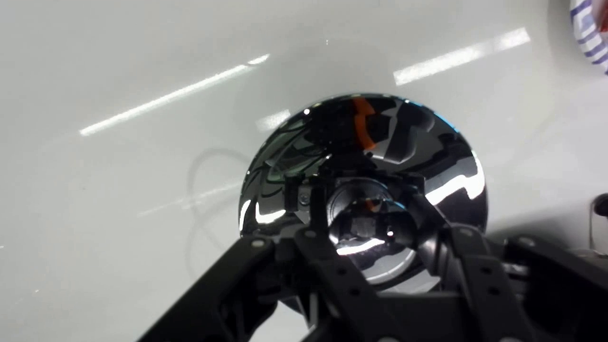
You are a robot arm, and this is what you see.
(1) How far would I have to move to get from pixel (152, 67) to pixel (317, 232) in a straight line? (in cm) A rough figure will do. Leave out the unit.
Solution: 23
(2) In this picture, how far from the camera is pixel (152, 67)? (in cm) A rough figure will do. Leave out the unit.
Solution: 28
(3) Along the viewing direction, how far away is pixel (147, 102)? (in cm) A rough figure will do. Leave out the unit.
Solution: 30
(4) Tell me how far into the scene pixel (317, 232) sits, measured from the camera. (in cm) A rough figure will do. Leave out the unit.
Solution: 13
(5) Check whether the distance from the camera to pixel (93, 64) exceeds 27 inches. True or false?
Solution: false
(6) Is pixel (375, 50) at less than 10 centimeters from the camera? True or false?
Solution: false
